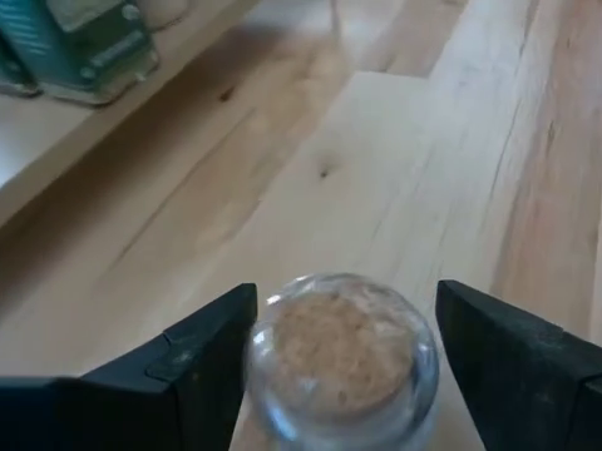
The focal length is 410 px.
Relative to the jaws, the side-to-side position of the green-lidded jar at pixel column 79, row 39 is 10 centimeters left.
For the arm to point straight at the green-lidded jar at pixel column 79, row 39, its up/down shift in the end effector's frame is 7 centimeters up.
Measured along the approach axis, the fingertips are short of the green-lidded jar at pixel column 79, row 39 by 7 centimeters.
